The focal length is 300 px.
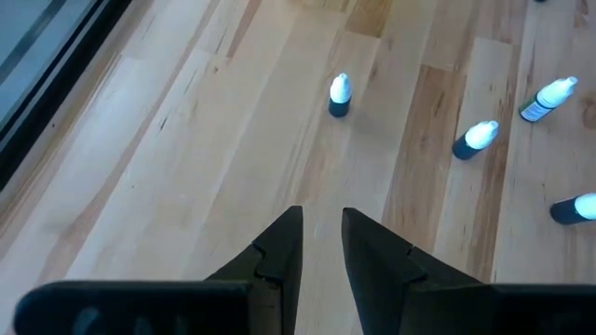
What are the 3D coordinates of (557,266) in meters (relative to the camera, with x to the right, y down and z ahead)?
(0.196, 0.073, 0.227)

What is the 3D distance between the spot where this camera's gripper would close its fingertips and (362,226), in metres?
0.023

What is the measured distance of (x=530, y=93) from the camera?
277mm

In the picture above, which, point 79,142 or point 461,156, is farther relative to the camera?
point 79,142

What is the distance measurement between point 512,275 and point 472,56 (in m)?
0.204

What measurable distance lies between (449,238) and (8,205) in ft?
1.225

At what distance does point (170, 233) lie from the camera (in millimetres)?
248

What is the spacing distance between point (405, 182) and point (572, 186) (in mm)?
137

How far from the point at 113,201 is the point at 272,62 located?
0.194 m

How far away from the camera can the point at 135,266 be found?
0.239m

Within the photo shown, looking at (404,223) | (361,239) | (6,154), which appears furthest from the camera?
(6,154)

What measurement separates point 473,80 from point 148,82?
0.316 metres

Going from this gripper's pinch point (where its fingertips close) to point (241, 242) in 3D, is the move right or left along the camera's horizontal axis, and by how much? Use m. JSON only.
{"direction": "left", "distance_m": 0.057}

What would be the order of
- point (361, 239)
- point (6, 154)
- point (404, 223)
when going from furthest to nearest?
point (6, 154), point (404, 223), point (361, 239)

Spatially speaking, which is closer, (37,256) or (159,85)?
(37,256)

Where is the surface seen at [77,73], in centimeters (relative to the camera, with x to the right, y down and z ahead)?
(-22.5, -9.9, 30.2)

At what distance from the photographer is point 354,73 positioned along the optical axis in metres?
0.293

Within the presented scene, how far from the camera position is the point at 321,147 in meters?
0.268

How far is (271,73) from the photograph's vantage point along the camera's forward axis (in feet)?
0.973

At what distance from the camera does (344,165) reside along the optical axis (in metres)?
0.262

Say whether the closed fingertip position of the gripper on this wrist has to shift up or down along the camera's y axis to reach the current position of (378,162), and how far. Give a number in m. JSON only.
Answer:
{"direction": "up", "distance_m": 0.026}

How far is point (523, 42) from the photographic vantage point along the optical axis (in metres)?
0.297

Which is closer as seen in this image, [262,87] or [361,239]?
[361,239]

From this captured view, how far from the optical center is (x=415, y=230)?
0.789 ft

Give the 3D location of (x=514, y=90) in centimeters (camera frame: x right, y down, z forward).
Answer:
(20.0, -7.5, 27.9)

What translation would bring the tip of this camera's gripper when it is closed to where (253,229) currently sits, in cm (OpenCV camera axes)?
(-4.8, 2.9, 13.6)

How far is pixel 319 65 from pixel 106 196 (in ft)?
0.752
